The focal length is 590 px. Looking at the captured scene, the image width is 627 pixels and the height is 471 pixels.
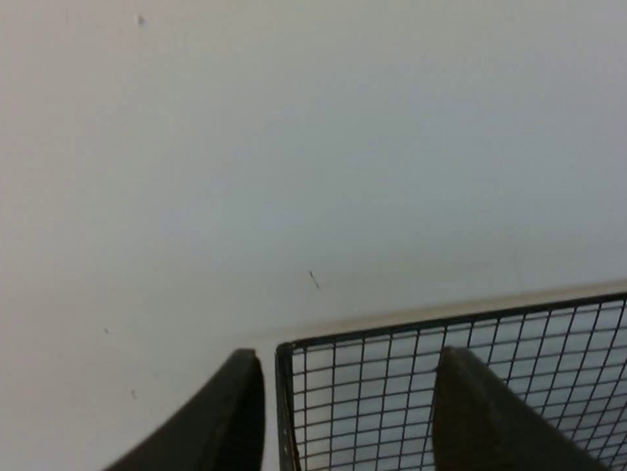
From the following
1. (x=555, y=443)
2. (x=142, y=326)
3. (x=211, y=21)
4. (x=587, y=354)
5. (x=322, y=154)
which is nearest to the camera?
(x=555, y=443)

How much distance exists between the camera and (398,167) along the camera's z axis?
0.275 meters

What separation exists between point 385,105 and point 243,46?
0.065 metres

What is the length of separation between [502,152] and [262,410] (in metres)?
0.212

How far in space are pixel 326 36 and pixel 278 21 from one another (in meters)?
0.020

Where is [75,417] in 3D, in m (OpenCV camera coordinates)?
(-0.131, 0.100, 0.332)

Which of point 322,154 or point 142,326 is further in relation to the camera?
point 142,326

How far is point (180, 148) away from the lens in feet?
0.825

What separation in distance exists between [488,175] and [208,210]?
13.6 cm

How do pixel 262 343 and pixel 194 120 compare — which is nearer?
pixel 194 120

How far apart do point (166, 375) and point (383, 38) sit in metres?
0.209

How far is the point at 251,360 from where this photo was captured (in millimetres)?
106

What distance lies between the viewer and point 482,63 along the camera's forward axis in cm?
25.3

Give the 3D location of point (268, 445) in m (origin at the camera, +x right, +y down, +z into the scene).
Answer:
(-0.029, 0.134, 0.376)

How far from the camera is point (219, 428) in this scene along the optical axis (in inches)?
3.29

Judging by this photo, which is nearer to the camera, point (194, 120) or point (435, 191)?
point (194, 120)

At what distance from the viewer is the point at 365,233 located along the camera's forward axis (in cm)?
29.4

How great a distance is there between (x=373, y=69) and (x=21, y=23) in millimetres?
131

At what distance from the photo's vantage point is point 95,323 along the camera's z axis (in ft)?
0.974

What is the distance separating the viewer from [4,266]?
0.886 feet

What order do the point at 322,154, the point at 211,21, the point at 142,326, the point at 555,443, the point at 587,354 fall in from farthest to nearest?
1. the point at 587,354
2. the point at 142,326
3. the point at 322,154
4. the point at 211,21
5. the point at 555,443

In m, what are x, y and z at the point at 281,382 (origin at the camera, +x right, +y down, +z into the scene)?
(-0.014, 0.065, 0.260)

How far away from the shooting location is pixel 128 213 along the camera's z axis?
26.5cm
